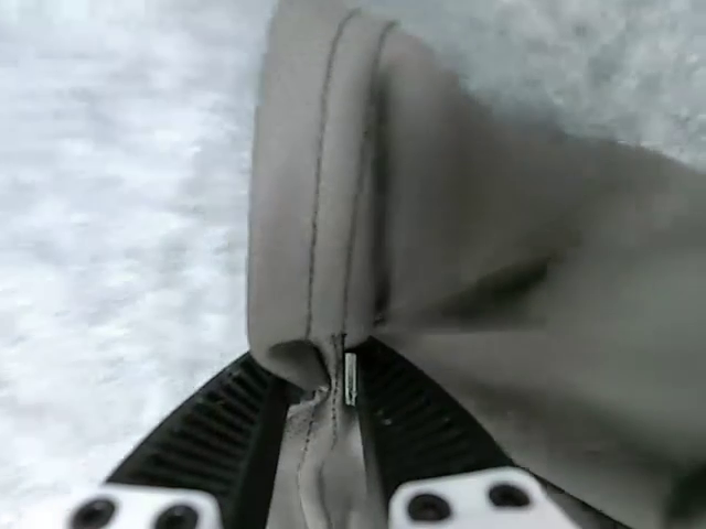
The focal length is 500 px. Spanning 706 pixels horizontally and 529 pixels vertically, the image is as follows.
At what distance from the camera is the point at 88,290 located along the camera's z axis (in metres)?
0.120

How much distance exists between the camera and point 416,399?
0.101m

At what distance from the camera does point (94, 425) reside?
0.149 m

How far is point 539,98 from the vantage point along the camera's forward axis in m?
0.095

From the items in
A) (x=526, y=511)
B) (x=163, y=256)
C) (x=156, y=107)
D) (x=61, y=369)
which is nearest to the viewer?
(x=526, y=511)

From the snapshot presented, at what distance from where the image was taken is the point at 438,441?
0.090m

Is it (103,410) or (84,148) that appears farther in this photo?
(103,410)

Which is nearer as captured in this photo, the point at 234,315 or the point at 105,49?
the point at 105,49

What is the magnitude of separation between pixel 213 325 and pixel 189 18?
72mm

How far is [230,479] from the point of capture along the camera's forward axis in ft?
0.271

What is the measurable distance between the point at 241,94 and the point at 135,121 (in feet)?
0.069

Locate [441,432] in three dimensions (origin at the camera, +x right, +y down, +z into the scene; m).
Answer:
(0.018, 0.032, 0.092)

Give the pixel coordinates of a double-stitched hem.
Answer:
[332,220]

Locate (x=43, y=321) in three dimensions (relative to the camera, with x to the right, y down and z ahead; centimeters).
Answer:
(-7.4, 1.5, 12.5)

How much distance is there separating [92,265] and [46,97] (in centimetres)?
3.9

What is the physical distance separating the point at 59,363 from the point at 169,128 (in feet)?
0.254

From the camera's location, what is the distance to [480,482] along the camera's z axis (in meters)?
0.077

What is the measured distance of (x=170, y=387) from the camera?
0.140 meters
